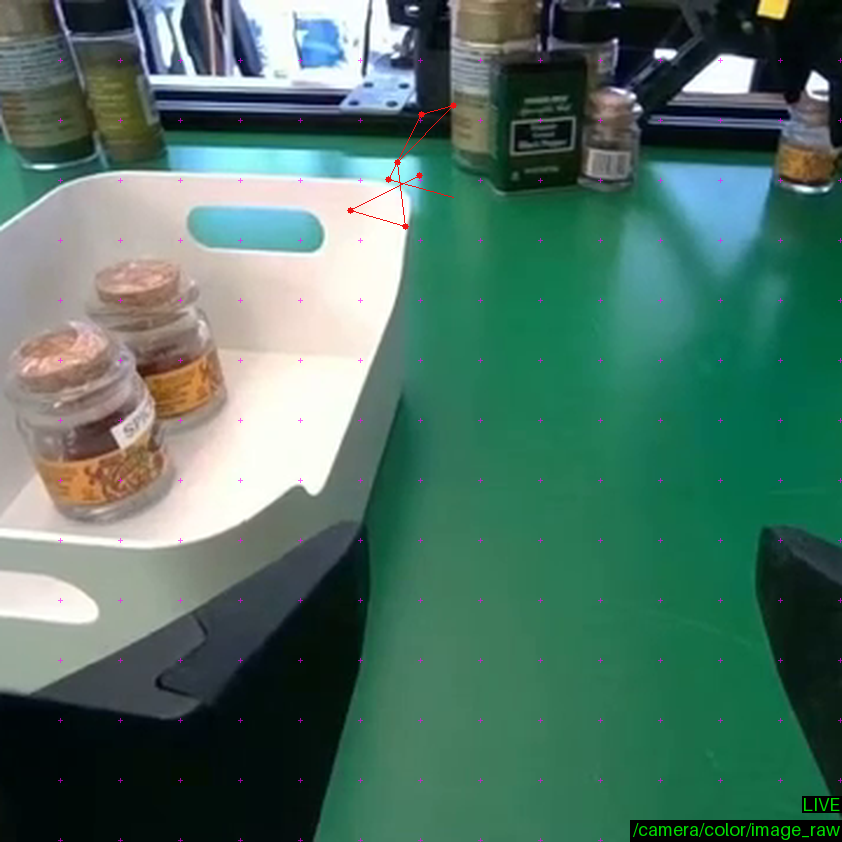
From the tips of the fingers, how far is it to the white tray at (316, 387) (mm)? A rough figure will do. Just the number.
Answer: 230
